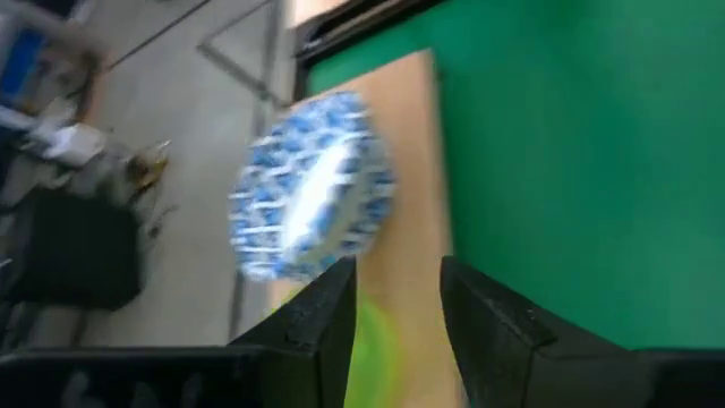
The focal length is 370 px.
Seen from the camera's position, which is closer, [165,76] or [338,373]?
[338,373]

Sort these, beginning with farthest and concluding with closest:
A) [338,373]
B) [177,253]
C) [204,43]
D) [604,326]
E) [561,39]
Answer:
[204,43], [177,253], [561,39], [604,326], [338,373]

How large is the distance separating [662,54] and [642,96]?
0.041 m

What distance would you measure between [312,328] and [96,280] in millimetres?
2330

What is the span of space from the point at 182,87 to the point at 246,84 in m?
0.715

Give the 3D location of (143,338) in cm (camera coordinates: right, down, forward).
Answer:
(-119.7, 70.4, 195.7)

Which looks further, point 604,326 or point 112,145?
point 112,145

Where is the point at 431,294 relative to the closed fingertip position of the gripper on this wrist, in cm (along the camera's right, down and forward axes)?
(4.5, 5.3, 19.8)

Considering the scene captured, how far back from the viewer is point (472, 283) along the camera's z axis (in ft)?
0.277

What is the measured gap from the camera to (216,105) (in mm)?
2296

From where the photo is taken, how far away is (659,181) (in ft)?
0.923

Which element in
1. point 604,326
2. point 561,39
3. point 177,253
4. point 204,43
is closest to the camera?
point 604,326

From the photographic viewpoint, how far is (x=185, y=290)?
189.5 centimetres

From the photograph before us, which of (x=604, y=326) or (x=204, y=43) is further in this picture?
(x=204, y=43)

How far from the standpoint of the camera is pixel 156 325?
1.928m

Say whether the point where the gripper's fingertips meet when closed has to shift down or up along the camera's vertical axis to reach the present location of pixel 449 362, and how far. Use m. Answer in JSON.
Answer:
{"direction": "down", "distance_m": 0.101}

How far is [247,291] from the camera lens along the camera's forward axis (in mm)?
1667

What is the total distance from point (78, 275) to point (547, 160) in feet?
7.334

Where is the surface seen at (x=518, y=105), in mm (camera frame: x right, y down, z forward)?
(152, -101, 363)

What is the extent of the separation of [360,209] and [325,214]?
30 millimetres

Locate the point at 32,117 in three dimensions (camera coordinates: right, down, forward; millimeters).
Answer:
(-2475, -670, 2696)

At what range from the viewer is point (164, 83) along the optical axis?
9.096ft

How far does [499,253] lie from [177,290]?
198.9 centimetres

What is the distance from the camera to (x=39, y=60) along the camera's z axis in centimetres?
355.6

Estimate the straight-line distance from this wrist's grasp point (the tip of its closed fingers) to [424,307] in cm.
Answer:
21.1

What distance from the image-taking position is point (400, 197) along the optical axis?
0.350m

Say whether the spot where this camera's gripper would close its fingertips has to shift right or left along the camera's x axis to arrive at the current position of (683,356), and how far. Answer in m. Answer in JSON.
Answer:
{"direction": "right", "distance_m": 0.021}
